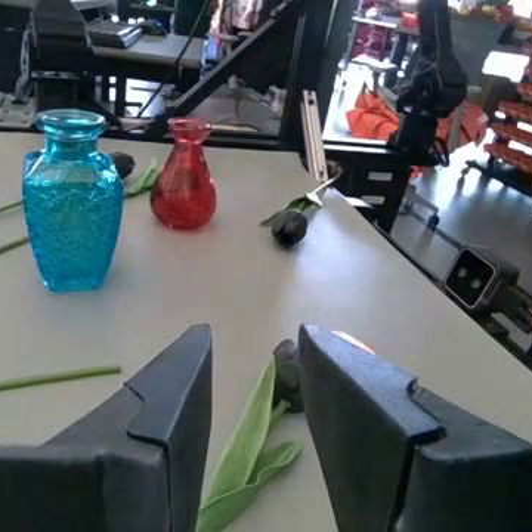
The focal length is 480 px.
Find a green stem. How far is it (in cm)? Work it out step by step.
Pixel: (247, 445)
Opposite edges: (229, 441), (285, 468)
Apparent size = √((285 − 229)² + (468 − 441)²) = 62 px
Real size ≈ 3.4 cm
Distance = focal length × real size ÷ apparent size = 480 × 3.4 ÷ 62 = 26.3 cm
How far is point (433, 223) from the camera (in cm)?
314.3
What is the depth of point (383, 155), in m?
0.85
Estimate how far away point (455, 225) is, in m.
3.19
